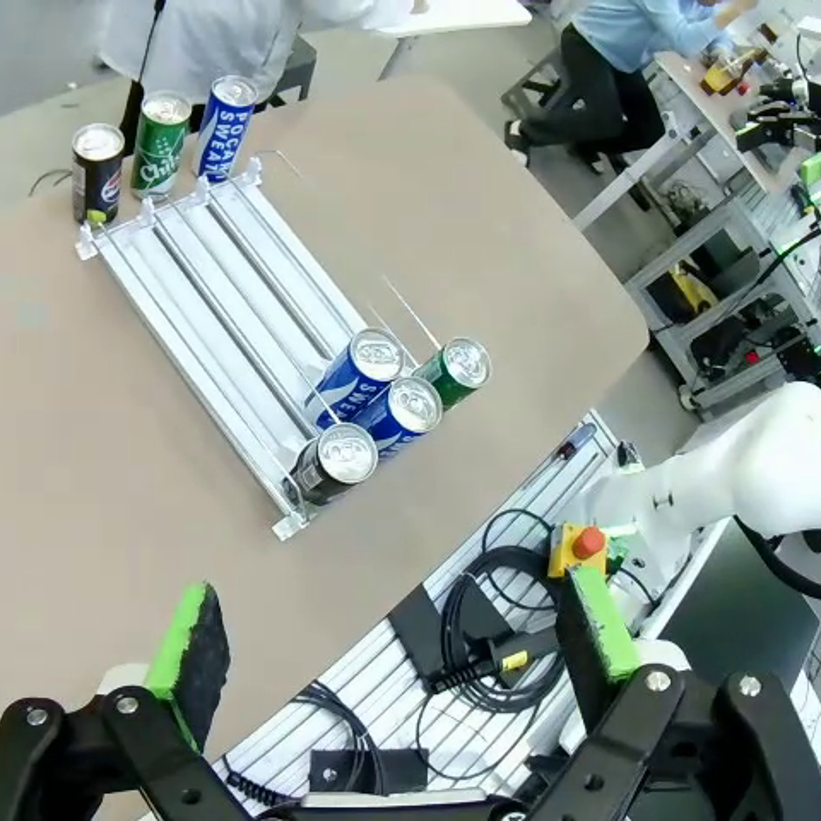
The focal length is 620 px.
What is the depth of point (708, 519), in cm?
74.3
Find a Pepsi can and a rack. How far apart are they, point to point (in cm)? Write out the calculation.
Pepsi can: at (404, 411), depth ~ 52.3 cm
Rack: at (226, 286), depth ~ 65.6 cm
Gap in the image plane ~ 22.5 cm
Depth gap = 65.6 - 52.3 = 13.3 cm
Straight-line distance = sqrt(gap in the image plane**2 + depth gap**2) = sqrt(22.5**2 + 13.3**2) = 26.1 cm
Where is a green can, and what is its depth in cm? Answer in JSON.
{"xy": [165, 112], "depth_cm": 55.7}
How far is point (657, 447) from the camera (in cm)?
211.5
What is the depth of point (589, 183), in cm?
257.5
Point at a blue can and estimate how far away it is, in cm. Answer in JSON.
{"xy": [230, 110], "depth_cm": 60.4}
